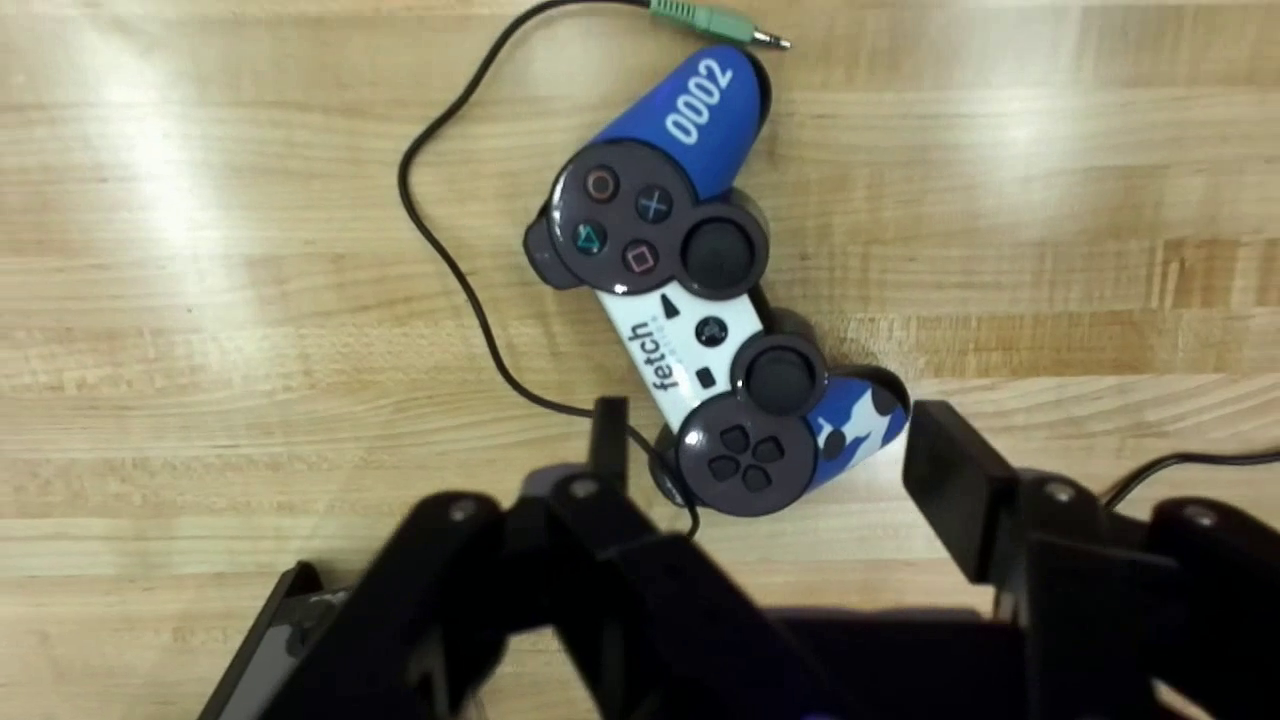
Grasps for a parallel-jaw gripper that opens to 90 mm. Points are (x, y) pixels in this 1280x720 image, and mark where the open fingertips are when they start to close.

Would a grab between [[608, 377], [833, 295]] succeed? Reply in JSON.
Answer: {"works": true}

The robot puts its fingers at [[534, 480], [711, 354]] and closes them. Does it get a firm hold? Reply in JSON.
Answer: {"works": false, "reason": "finger_hits_object"}

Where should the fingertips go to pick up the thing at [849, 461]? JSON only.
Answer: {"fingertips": [[602, 357], [796, 260]]}

